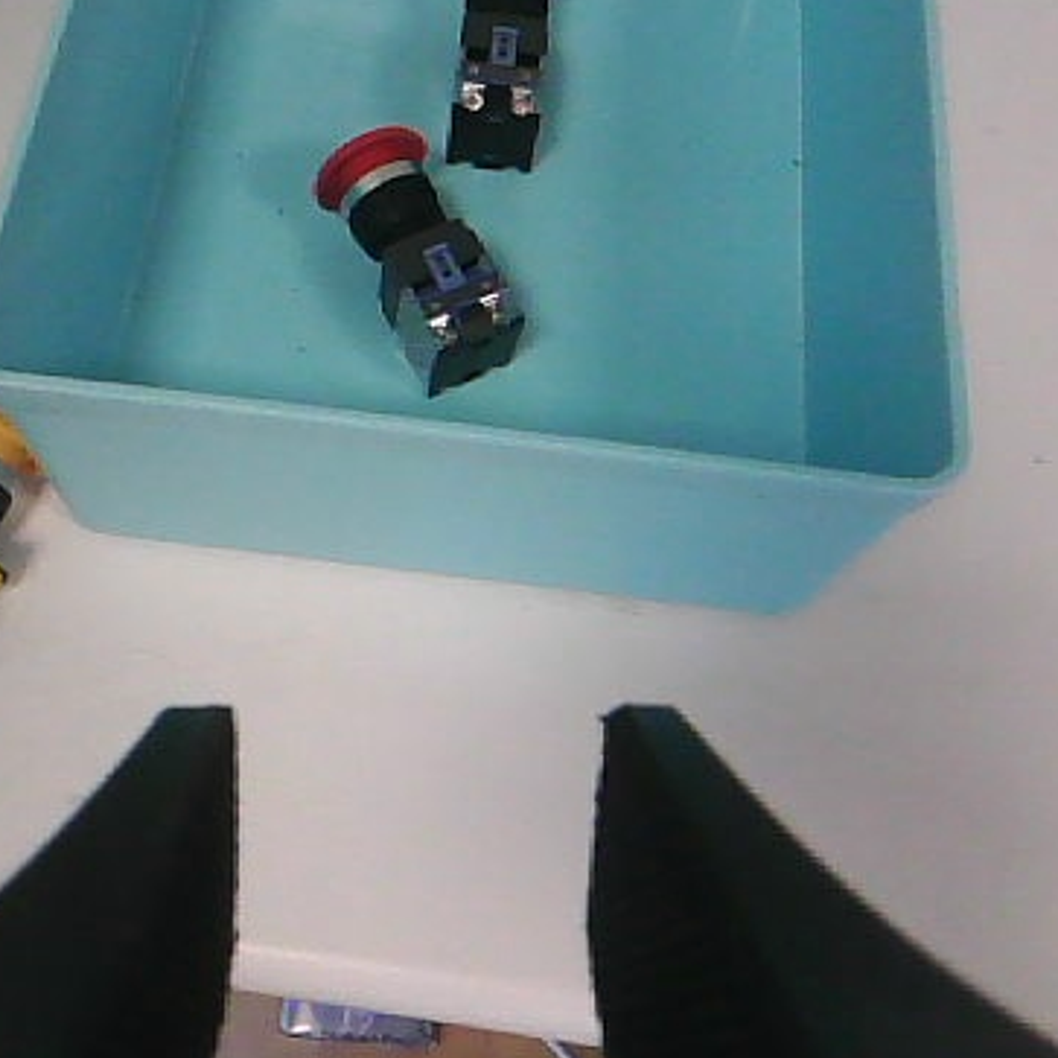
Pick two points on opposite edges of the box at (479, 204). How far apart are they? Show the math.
Real span ≈ 24.0 cm
Opposite edges: (1, 204), (942, 204)
Apparent span = 942 - 1 = 941 px
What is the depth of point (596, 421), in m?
0.451
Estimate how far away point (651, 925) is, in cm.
9.7
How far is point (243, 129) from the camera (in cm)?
50.0
